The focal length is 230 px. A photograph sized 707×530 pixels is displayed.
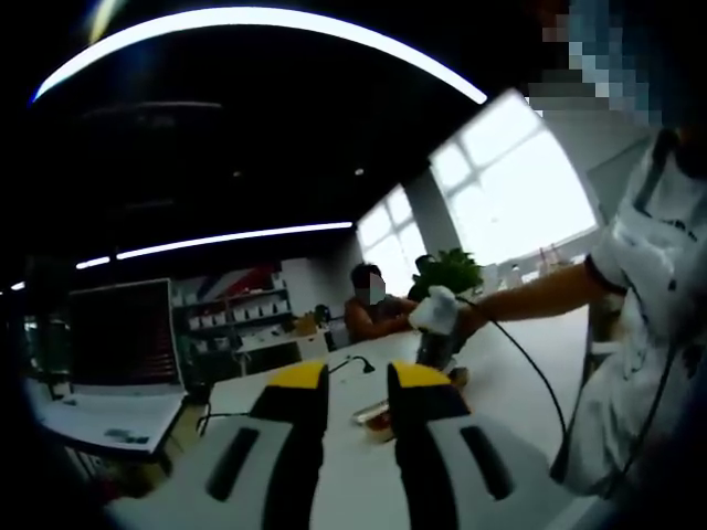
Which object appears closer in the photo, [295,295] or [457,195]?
[457,195]

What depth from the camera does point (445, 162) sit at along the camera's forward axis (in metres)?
2.865

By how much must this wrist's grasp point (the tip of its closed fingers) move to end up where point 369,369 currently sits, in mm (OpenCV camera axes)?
(35, 281, 547)

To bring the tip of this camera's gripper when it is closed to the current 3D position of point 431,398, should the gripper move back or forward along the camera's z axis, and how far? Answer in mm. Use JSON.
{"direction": "back", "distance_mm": 48}

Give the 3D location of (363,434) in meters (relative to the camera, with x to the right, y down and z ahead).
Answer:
(0.008, 0.282, 0.304)

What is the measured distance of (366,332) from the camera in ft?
4.274

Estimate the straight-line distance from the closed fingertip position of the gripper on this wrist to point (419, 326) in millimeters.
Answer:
255

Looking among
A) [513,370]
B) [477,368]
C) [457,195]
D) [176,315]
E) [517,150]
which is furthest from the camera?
[176,315]

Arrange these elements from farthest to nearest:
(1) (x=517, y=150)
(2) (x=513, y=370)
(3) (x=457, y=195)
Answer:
(3) (x=457, y=195), (1) (x=517, y=150), (2) (x=513, y=370)

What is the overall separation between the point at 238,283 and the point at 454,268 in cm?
479.3

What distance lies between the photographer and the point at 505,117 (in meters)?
1.948

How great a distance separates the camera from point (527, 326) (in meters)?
0.540

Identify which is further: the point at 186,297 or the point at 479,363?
the point at 186,297

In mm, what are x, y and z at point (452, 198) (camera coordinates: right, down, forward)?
(1282, -900, 2908)

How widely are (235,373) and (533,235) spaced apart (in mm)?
5558

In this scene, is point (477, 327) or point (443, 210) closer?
point (477, 327)

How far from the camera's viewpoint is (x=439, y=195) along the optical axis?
120.73 inches

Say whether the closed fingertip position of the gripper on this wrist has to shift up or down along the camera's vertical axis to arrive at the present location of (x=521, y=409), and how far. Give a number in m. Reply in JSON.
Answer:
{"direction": "down", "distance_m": 0.154}

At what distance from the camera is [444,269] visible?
1.150m

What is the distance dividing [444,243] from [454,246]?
0.570ft

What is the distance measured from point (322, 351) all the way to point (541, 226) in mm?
3093

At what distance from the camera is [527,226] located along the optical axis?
2.096 meters

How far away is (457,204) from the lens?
2855 mm

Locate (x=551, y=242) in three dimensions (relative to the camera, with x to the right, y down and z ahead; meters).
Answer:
(2.101, -0.231, 1.860)

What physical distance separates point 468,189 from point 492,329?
2514 mm

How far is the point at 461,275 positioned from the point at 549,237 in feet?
5.817

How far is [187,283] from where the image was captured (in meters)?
4.138
